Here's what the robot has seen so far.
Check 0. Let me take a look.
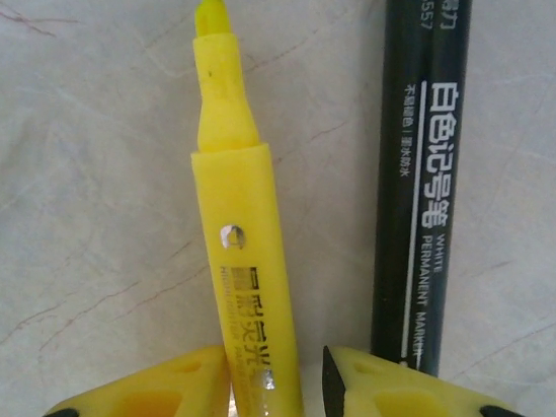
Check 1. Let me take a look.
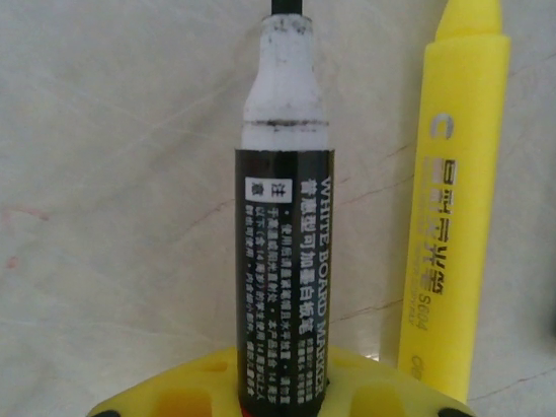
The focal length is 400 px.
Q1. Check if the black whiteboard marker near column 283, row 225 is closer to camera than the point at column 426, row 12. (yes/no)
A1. yes

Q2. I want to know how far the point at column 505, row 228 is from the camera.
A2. 9.3 cm

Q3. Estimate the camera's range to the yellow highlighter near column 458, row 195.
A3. 7.7 cm

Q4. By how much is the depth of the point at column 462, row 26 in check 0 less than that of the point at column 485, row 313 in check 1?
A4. 2.7 cm

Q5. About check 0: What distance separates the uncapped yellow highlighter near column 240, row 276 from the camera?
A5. 7.5 cm

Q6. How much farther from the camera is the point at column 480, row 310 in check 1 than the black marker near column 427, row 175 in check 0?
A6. 2.1 cm

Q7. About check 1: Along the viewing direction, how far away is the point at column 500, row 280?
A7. 9.5 cm

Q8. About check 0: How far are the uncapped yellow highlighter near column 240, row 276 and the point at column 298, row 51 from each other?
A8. 4.6 cm

